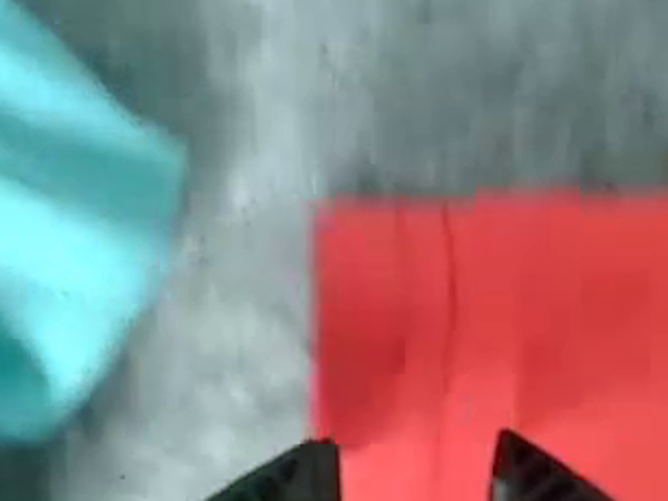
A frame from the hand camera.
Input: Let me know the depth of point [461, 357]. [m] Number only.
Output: 0.143
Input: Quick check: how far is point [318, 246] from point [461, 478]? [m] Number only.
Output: 0.042
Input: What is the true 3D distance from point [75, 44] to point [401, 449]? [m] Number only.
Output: 0.073
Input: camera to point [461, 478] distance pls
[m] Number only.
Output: 0.148
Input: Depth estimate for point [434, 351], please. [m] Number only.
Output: 0.143
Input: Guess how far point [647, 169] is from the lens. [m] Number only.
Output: 0.138
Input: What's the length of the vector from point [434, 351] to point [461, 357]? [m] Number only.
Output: 0.004
